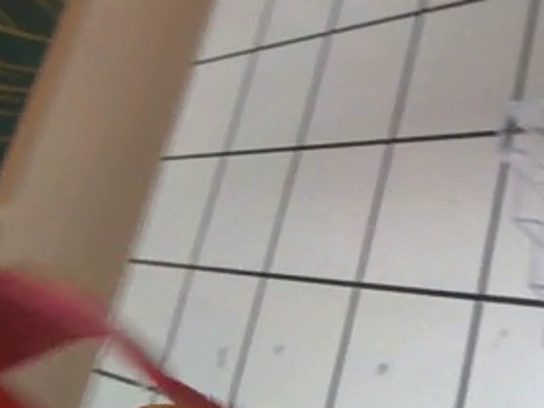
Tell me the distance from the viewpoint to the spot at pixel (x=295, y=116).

619 millimetres.

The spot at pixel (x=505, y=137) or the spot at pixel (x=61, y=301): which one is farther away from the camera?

The spot at pixel (x=505, y=137).

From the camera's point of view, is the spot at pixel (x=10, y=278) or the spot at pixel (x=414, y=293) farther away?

The spot at pixel (x=414, y=293).

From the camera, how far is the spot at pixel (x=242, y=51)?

717 millimetres.

